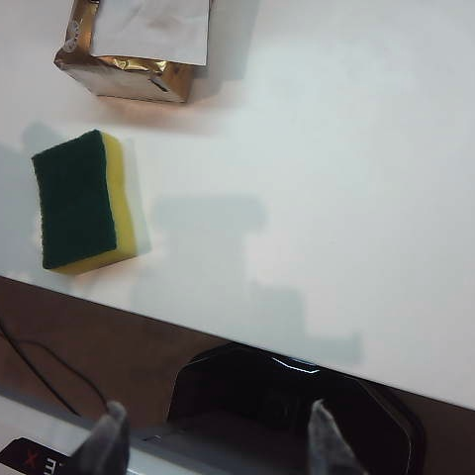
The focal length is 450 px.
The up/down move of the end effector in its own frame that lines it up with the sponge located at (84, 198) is 8.3 centimeters down.
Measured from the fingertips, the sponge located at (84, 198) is 30.9 centimeters away.
